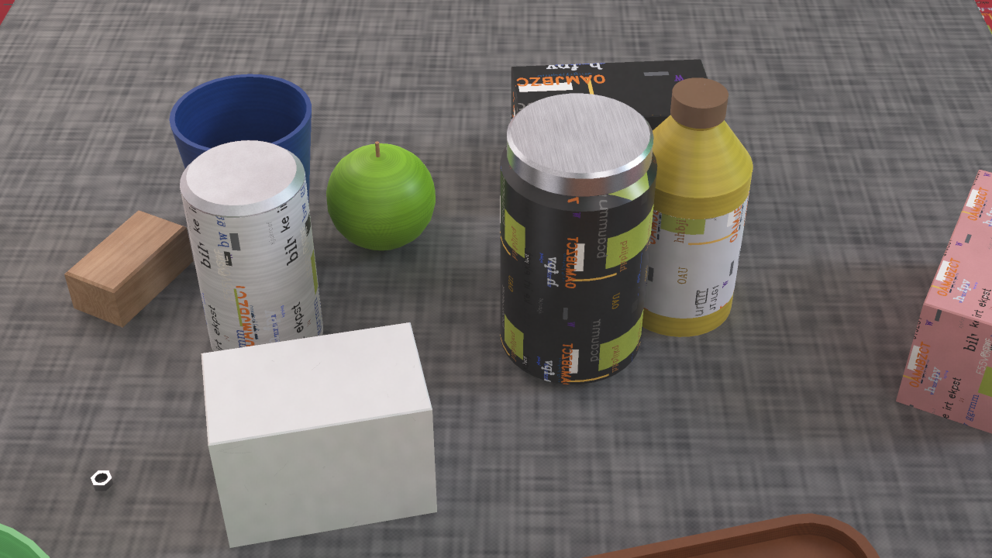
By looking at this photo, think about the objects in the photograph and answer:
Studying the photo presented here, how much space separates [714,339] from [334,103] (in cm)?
35.2

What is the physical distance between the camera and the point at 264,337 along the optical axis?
0.74 m

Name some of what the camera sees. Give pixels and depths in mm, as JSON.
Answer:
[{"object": "jar", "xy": [575, 236], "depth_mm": 678}, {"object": "can", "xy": [252, 244], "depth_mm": 696}]

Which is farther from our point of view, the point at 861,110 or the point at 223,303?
the point at 861,110

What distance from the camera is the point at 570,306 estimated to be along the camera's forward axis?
2.328 feet

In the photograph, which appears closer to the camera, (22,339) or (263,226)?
(263,226)

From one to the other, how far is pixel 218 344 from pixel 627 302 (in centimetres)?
23.3

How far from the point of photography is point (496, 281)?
82.4 centimetres

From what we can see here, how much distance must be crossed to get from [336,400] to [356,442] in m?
0.02

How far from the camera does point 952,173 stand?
908mm

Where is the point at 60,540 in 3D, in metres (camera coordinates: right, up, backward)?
(-0.221, -0.133, -0.674)

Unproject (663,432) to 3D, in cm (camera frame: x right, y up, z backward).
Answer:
(9.2, -8.4, -72.9)

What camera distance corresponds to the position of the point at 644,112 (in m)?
0.83

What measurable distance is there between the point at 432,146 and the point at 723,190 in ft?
0.90

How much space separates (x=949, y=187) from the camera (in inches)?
35.27

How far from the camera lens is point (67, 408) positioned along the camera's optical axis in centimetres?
74.3

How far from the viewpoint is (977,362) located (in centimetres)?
70.3

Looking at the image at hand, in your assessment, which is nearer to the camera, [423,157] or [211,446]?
[211,446]
